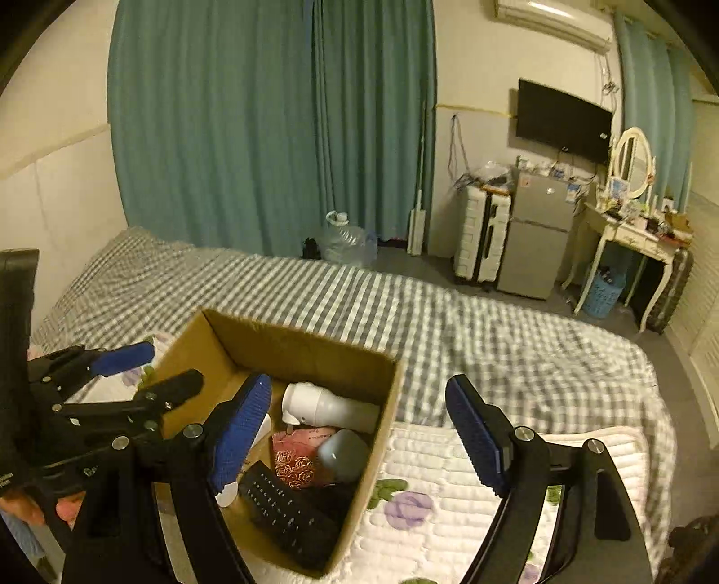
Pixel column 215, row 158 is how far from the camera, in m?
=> ~1.102m
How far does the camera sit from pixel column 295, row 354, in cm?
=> ~26.8cm
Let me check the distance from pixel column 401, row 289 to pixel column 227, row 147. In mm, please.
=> ~1280mm
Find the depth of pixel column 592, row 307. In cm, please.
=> ~135.0cm
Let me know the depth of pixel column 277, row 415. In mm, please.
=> ~288mm
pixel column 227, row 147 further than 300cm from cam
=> Nope
